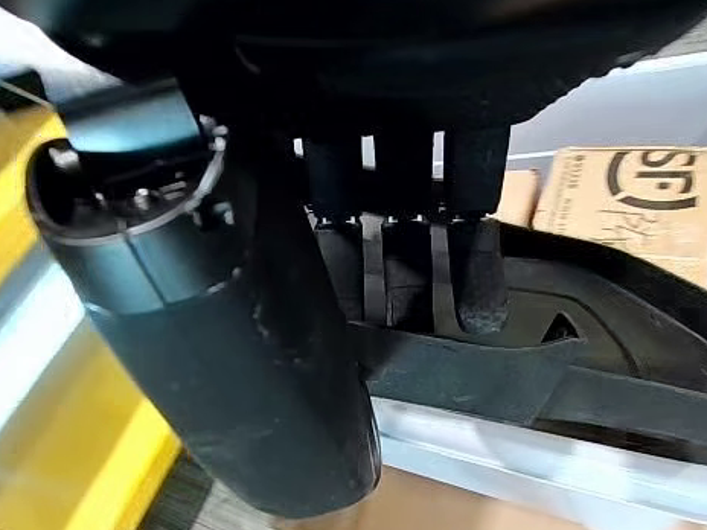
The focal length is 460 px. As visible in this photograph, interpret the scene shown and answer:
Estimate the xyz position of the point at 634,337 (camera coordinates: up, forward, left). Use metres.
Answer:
(-0.028, 0.174, -0.107)

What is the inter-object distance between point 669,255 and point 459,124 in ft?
1.339

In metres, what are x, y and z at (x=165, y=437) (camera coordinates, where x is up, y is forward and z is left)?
(-0.292, 0.761, 0.317)

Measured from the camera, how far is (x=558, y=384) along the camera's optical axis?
11.8 centimetres

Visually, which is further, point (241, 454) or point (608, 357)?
point (608, 357)

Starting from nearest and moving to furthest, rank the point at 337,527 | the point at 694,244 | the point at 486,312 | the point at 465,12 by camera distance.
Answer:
1. the point at 465,12
2. the point at 486,312
3. the point at 694,244
4. the point at 337,527

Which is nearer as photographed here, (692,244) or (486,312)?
(486,312)

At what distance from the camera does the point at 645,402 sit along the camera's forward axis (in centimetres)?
13.2

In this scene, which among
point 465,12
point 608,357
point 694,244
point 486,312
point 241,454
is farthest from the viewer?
point 694,244

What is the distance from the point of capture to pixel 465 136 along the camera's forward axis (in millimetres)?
110

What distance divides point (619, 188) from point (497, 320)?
0.413 metres

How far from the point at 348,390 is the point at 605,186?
18.34 inches

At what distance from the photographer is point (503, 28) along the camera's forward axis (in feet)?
0.168

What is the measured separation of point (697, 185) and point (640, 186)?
0.044 m

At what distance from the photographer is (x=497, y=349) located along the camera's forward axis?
0.105 m

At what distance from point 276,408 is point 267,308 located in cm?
1.8

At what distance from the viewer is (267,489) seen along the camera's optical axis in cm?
7.8

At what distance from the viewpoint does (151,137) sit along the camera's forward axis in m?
0.055

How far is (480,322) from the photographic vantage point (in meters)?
0.114

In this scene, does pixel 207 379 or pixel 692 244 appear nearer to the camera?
pixel 207 379

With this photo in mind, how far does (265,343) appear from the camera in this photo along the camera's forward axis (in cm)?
6.3

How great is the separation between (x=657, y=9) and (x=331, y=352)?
2.31 inches

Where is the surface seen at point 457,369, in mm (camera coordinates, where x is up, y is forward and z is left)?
(-24, 105, -24)
